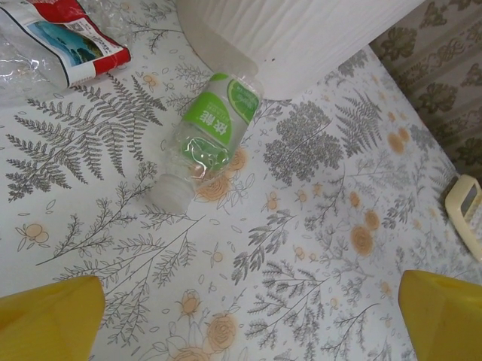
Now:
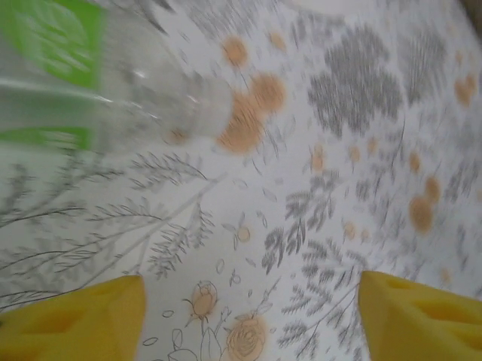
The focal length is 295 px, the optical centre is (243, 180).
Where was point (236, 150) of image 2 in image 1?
[211, 198]
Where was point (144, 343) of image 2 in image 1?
[150, 330]
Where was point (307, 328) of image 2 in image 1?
[268, 325]
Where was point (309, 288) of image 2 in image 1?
[268, 295]
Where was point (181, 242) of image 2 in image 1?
[174, 262]
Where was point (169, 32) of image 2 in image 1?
[164, 124]
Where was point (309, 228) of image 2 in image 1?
[267, 252]
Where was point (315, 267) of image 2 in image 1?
[272, 280]
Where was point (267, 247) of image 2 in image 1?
[235, 266]
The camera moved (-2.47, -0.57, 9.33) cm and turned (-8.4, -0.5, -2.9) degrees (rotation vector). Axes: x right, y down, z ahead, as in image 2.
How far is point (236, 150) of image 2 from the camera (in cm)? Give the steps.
Match in image 1: (211, 198)
Lens distortion: small
Corrected for the turn = (211, 198) rotated by (8.4, 0.5, 2.9) degrees = (214, 153)
Parallax in x = 214 − 236 = -22 px
Pixels from centre = 214 − 243 = -29 px
Depth = (focal length × move right − pixels from centre × move ahead) ÷ parallax = (295 × (-2.47) − (-29) × 9.33) ÷ (-22) = (-728.65 − (-270.57)) ÷ (-22) = -458.08 ÷ (-22) = 20.8 cm
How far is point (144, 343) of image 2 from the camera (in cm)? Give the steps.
Match in image 1: (150, 330)
Lens distortion: small
Corrected for the turn = (150, 330) rotated by (8.4, 0.5, 2.9) degrees = (152, 274)
Parallax in y = 274 − 343 = -69 px
Pixels from centre = 274 − 180 = 94 px
Depth = (focal length × move down − pixels from centre × move ahead) ÷ parallax = (295 × (-0.57) − 94 × 9.33) ÷ (-69) = (-168.15 − 877.02) ÷ (-69) = -1045.17 ÷ (-69) = 15.1 cm
